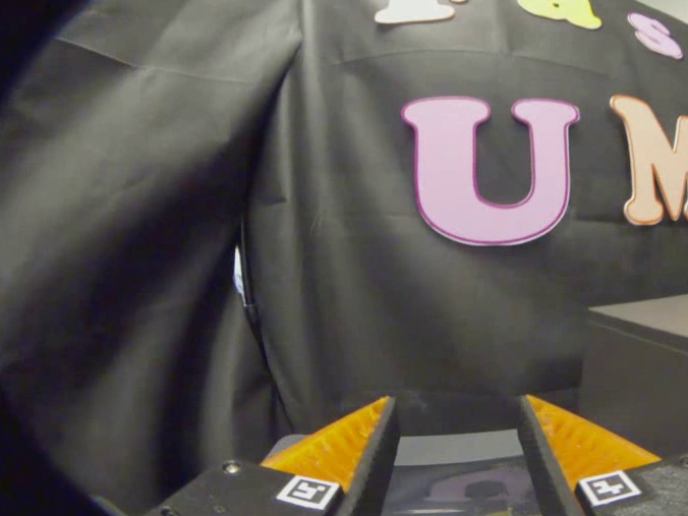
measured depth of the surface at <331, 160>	0.559 m
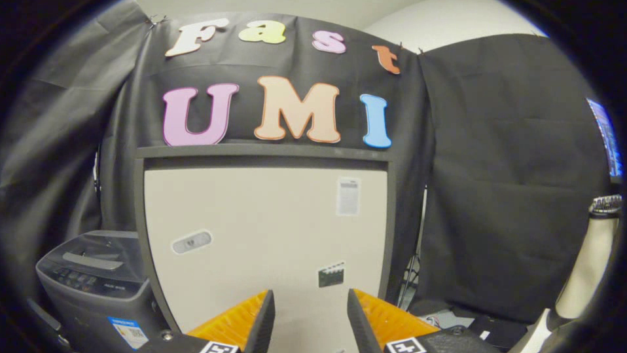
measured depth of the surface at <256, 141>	0.729 m
